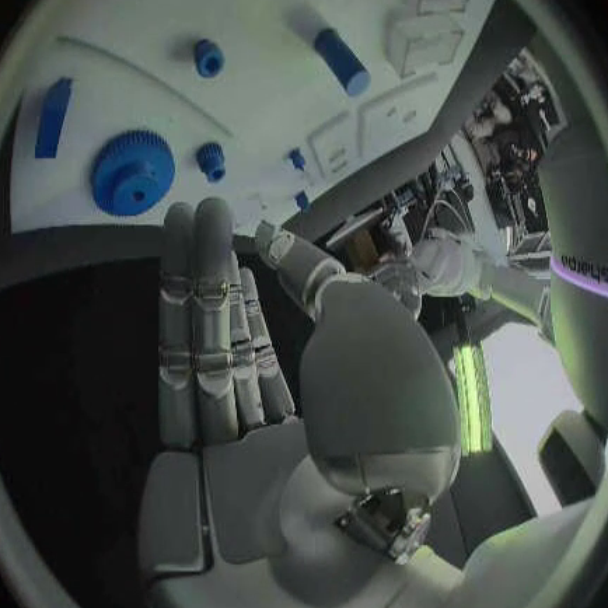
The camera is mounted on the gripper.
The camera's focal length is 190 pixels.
### The spot at (262, 119) or the spot at (399, 121), which one's closer?
the spot at (262, 119)

### From the camera's point of view, which is nearer: the spot at (292, 217) or the spot at (346, 136)?
the spot at (346, 136)

### Can you tell how far the spot at (398, 118) is from the camera?
approximately 19.0 centimeters

